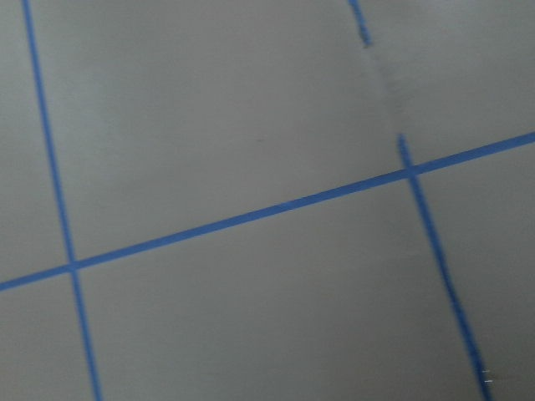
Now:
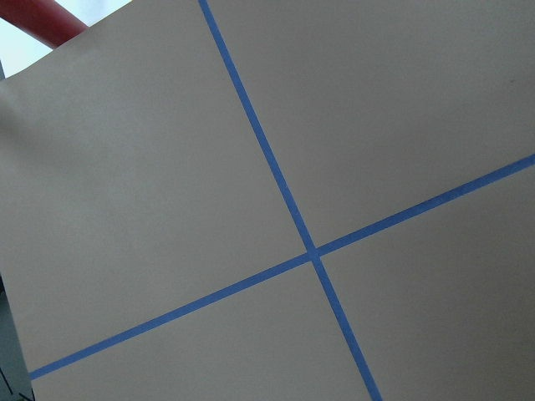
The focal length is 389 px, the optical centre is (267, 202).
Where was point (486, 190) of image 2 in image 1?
[220, 234]
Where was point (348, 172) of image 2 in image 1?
[116, 197]
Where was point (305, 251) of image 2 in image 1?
[66, 262]
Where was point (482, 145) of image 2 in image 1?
[226, 194]
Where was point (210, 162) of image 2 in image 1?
[7, 165]
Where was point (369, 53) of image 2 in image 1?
[156, 92]
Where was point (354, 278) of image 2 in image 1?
[101, 293]
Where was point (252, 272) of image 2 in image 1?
[21, 273]
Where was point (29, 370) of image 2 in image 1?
out of view
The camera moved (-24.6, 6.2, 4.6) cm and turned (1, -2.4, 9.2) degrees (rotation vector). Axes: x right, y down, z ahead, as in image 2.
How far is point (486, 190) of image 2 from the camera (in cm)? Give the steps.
In image 1: (220, 234)
Lens distortion: small
Corrected for the turn = (220, 234) rotated by (-1, 2.4, -9.2) degrees = (243, 246)
Parallax in x = 243 - 486 = -243 px
Pixels from centre = 243 - 267 = -24 px
Depth = (focal length * move right - pixels from centre * move ahead) / parallax = (389 * (-24.6) - (-24) * 4.6) / (-243) = (-9569.4 - (-110.4)) / (-243) = -9459 / (-243) = 38.9 cm
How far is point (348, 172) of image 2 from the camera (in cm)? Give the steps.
In image 1: (116, 197)
Lens distortion: small
Corrected for the turn = (116, 197) rotated by (-1, 2.4, -9.2) degrees = (136, 226)
Parallax in x = 136 - 348 = -212 px
Pixels from centre = 136 - 267 = -131 px
Depth = (focal length * move right - pixels from centre * move ahead) / parallax = (389 * (-24.6) - (-131) * 4.6) / (-212) = (-9569.4 - (-602.6)) / (-212) = -8966.8 / (-212) = 42.3 cm
